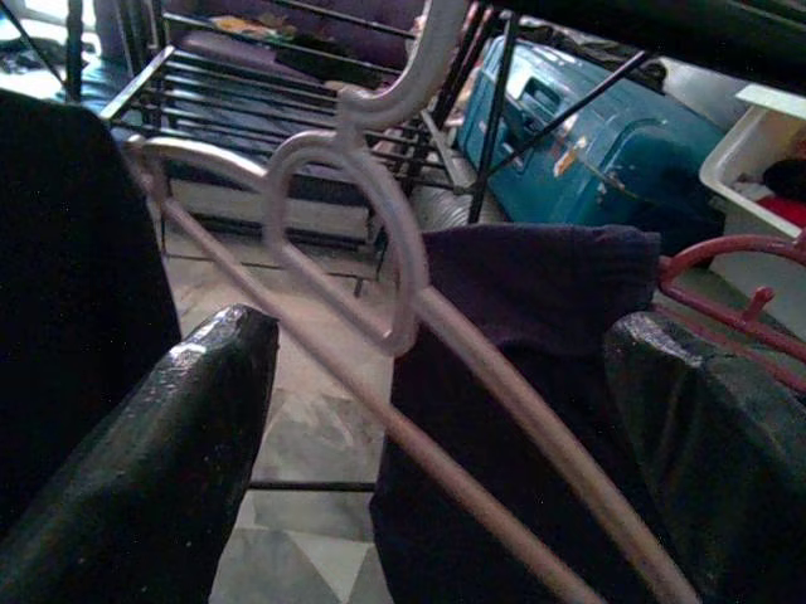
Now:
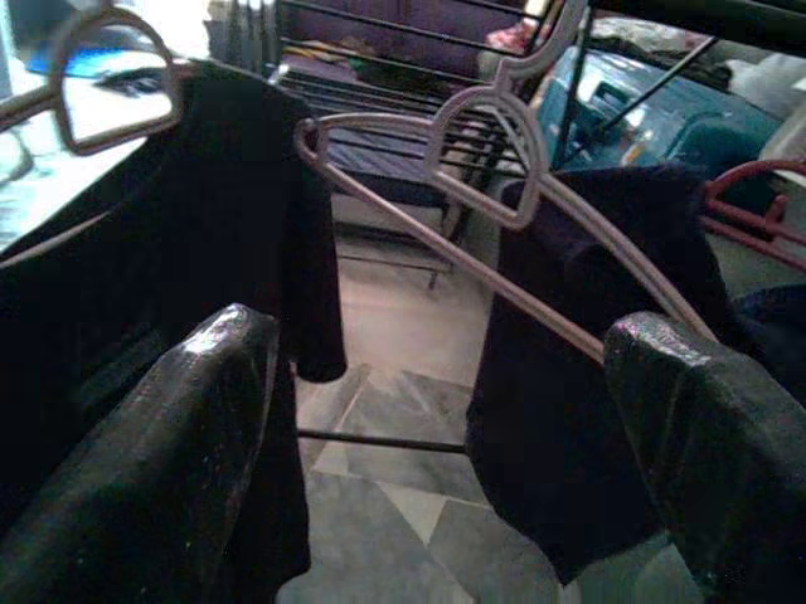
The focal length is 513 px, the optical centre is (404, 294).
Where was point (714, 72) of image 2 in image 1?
[648, 69]
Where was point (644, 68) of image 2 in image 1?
[575, 62]
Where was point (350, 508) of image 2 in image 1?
[257, 569]
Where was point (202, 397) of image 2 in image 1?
on the gripper
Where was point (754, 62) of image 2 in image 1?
[688, 63]
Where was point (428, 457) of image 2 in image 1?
[349, 498]
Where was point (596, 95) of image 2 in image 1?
[526, 91]
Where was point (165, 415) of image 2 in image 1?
on the gripper
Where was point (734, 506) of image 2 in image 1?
on the gripper
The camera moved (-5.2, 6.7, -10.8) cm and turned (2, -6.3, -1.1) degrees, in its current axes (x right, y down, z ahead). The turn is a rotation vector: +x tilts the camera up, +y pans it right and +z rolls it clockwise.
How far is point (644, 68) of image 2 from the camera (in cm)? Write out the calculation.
Same point in image 1: (575, 62)
Lens distortion: small
Corrected for the turn = (575, 62) rotated by (-2, 6.3, 1.1) degrees = (642, 77)
Disparity in y = 77 - 68 = 9 px, too small to triangulate
Depth ≈ 99.5 cm
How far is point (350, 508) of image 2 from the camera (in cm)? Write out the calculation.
Same point in image 1: (257, 569)
Lens distortion: small
Corrected for the turn = (257, 569) rotated by (-2, 6.3, 1.1) degrees = (309, 583)
Disparity in y = 583 - 508 = 75 px
Pixels from centre = 583 - 294 = 289 px
Depth = (focal length * move down - pixels from centre * move ahead) / disparity = (513 * 6.7 - 289 * (-10.8)) / 75 = (3437.1 - (-3121.2)) / 75 = 6558.3 / 75 = 87.4 cm
